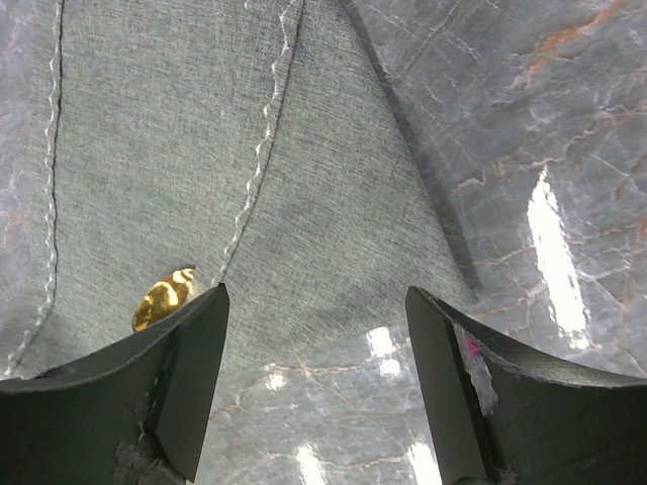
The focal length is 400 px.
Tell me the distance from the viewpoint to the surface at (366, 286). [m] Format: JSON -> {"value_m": 0.226}
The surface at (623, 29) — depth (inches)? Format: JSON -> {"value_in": 6.2}
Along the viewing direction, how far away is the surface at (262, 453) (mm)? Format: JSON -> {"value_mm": 292}
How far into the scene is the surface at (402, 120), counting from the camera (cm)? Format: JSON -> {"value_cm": 19.7}
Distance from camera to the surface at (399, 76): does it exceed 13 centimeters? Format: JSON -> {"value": true}
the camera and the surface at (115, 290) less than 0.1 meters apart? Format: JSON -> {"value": false}
